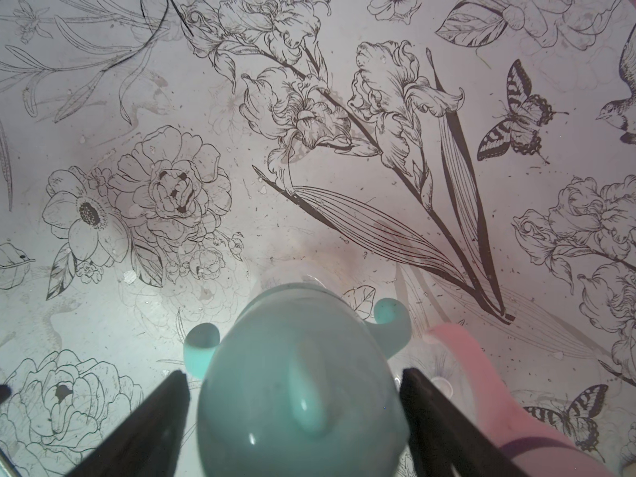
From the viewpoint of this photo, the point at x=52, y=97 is 23cm away.
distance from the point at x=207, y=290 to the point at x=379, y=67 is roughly 25cm
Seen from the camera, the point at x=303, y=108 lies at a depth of 25cm.
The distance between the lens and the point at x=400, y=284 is 26cm.
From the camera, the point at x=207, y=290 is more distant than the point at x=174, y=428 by 16cm.
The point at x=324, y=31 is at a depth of 25cm.
